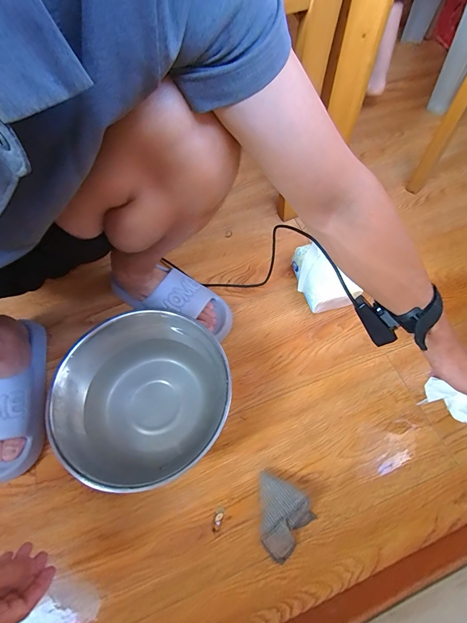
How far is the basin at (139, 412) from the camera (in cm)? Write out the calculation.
Edge pixels: (46, 404), (230, 404)
Actual span ≈ 28.3 cm
Span in the image = 230 - 46 = 184 px
Focal length ≈ 330 px
Depth = focal length × actual span / span in the image = 330 × 28.3 / 184 = 50.8 cm
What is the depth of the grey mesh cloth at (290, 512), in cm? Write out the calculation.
Edge pixels: (277, 476), (279, 563)
Actual span ≈ 12.2 cm
Span in the image = √((279 - 277)² + (563 - 476)²) = 87 px
Depth = focal length × actual span / span in the image = 330 × 12.2 / 87 = 46.3 cm
